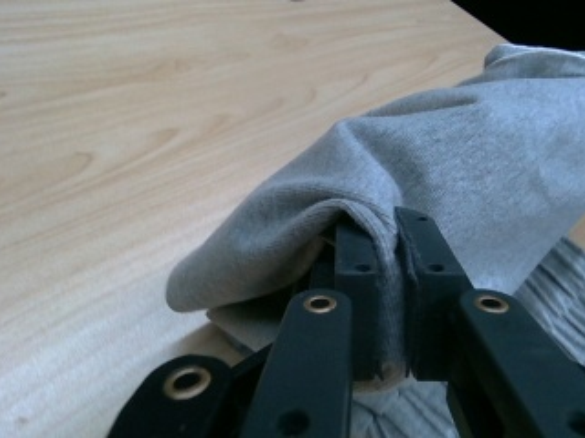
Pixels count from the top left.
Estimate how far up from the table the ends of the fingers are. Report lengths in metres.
0.094 m
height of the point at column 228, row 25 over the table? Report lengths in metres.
0.000 m
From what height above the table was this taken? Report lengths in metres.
0.180 m
